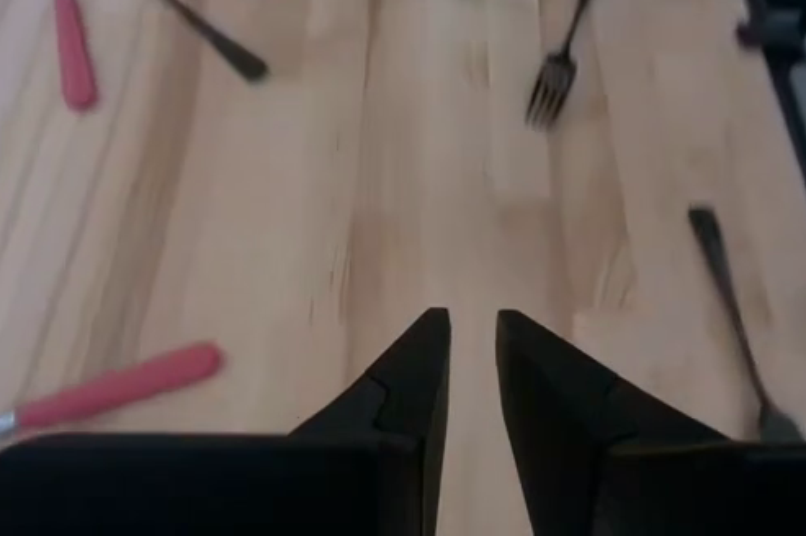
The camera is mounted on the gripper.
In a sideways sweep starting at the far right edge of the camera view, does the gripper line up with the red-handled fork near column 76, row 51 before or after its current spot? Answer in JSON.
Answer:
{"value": "after"}
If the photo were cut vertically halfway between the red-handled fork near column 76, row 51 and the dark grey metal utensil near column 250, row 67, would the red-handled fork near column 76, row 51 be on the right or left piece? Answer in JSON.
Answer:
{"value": "left"}
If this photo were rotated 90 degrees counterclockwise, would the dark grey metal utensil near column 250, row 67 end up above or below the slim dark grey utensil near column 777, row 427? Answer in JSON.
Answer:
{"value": "below"}
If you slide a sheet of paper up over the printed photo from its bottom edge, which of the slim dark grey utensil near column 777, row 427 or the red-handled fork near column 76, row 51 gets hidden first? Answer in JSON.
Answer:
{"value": "the slim dark grey utensil"}
